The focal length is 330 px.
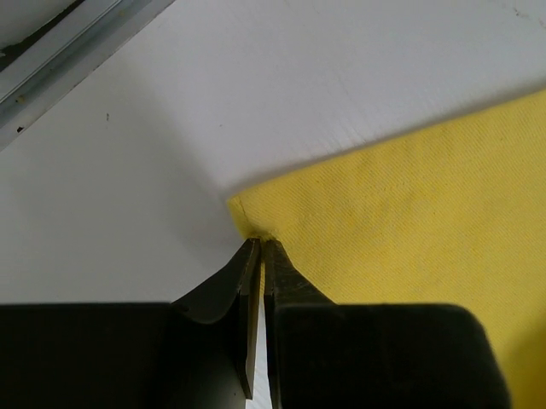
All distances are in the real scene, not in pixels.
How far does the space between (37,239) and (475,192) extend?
7.94 inches

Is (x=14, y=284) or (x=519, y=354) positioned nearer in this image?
(x=14, y=284)

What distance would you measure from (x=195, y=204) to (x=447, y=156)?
118mm

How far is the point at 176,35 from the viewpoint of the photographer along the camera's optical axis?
13.4cm

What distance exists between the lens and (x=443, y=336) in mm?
31

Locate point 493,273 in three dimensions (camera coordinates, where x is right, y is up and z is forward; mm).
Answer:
(111, -33, 169)

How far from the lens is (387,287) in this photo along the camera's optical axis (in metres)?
0.165

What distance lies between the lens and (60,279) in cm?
14.8

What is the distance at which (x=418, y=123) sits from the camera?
15.1 cm

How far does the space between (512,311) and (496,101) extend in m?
0.108

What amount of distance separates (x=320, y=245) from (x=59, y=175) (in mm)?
118

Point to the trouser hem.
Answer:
(246, 213)

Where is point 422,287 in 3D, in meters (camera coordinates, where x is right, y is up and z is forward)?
(0.074, -0.039, 0.167)

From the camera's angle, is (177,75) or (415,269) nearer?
(177,75)

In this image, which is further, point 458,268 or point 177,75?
point 458,268

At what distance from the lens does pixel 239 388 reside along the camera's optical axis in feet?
0.259

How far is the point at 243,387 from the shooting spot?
86 millimetres

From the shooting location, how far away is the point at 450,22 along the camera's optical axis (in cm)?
14.4
